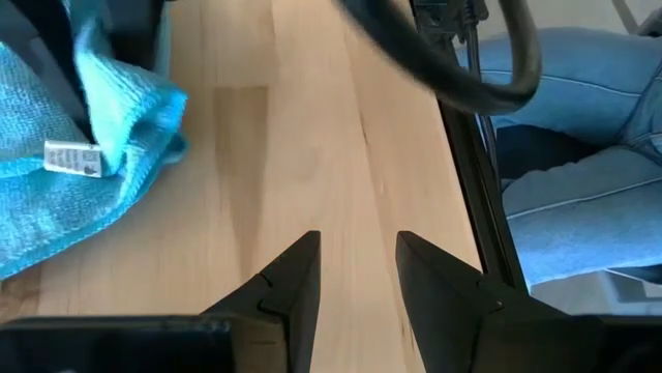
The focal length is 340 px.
Gripper-frame vertical error to the small white label in cm? Return JSON. Use signs: + is down.
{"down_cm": -1.8}
Robot, how far forward along the tool axis is the blue towel seen at column 58, row 206 from your fingertips in cm? Return JSON.
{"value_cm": 4.1}
gripper to the blue towel seen at column 58, row 206: go left or go right? Return JSON.
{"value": "left"}
Advance the TCP 2.7cm along its approach direction: would it remain short of the small white label? Return JSON.
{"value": true}
What left-right shift would put the TCP in line with the small white label in cm? Return JSON. Count right as positive.
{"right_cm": -12.8}
